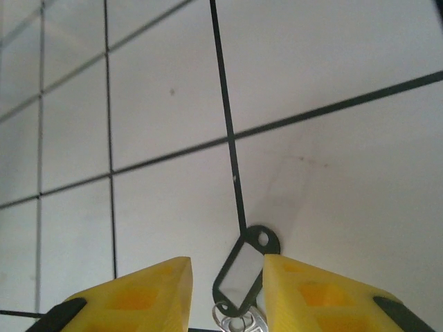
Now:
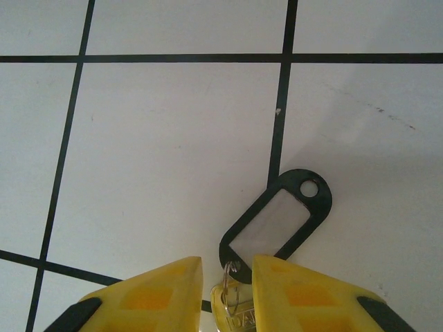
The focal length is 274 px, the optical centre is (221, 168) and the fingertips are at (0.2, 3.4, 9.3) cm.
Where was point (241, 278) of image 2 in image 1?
[229, 314]
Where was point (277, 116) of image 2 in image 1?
[235, 182]
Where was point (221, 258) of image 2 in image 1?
[214, 298]
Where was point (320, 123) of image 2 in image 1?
[263, 181]
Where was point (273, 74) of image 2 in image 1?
[225, 151]
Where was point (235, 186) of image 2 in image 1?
[217, 243]
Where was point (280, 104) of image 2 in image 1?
[235, 172]
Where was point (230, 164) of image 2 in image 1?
[211, 227]
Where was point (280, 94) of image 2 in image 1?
[233, 165]
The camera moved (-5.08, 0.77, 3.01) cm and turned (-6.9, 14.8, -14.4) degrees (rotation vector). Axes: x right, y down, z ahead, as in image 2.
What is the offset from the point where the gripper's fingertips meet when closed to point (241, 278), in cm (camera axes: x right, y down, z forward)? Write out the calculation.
In image 1: (229, 314)
Lens distortion: small
With the camera's turn undone = (229, 314) rotated by (6.9, -14.8, 14.4) degrees = (127, 268)
Shift in x = 127 - 241 = -114 px
Pixels from centre = 127 - 221 = -94 px
Depth = (focal length * move right - pixels from centre * move ahead) / shift = (274 * (-5.08) - (-94) * 3.01) / (-114) = (-1391.92 - (-282.94)) / (-114) = -1108.98 / (-114) = 9.7 cm
Right of the camera = (x - centre x) * depth / focal length = (241 - 221) * 9.7 / 274 = 0.7 cm
Down from the camera = (y - centre y) * depth / focal length = (278 - 168) * 9.7 / 274 = 3.9 cm
Offset = (right, down, depth) - fingertips = (0.7, 3.9, 9.7) - (0.2, 3.4, 9.3) = (0.5, 0.5, 0.4) cm
Between the fingers? yes
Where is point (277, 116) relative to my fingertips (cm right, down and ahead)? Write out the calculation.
In image 1: (235, 182)
Lens distortion: small
With the camera's turn undone = (235, 182) rotated by (6.9, -14.8, 14.4) degrees = (164, 143)
Shift in x = 164 - 277 = -113 px
Pixels from centre = 164 - 221 = -57 px
Depth = (focal length * move right - pixels from centre * move ahead) / shift = (274 * (-5.08) - (-57) * 3.01) / (-113) = (-1391.92 - (-171.57)) / (-113) = -1220.35 / (-113) = 10.8 cm
Right of the camera = (x - centre x) * depth / focal length = (277 - 221) * 10.8 / 274 = 2.2 cm
Down from the camera = (y - centre y) * depth / focal length = (116 - 168) * 10.8 / 274 = -2.0 cm
Offset = (right, down, depth) - fingertips = (2.2, -2.0, 10.8) - (0.2, 3.4, 9.3) = (2.0, -5.4, 1.5) cm
Between the fingers? no
